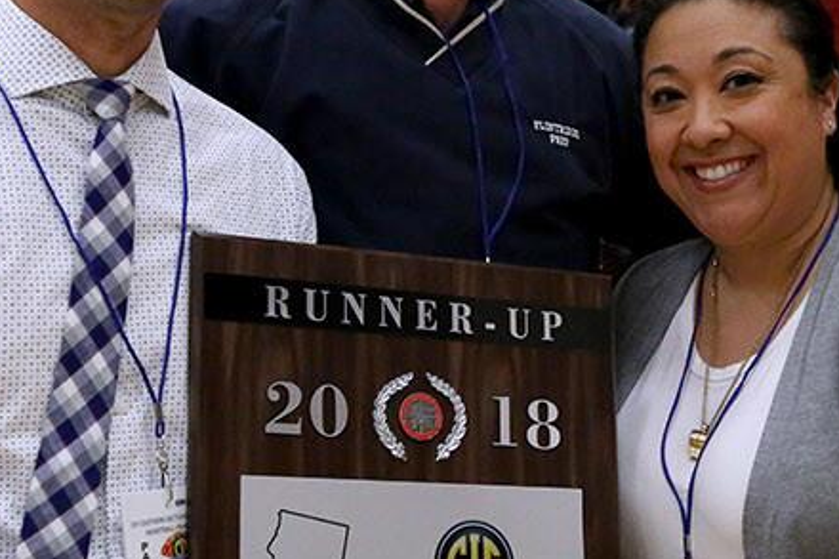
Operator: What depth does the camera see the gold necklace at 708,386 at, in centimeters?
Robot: 168.0 centimeters
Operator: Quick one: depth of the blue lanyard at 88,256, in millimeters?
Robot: 1546 millimeters
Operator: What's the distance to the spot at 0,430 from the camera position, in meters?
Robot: 1.502 meters
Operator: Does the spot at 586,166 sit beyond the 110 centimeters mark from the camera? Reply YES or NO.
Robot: YES
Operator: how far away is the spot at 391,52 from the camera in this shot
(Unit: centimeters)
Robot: 188.1 centimeters
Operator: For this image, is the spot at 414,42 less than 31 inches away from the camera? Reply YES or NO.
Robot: NO
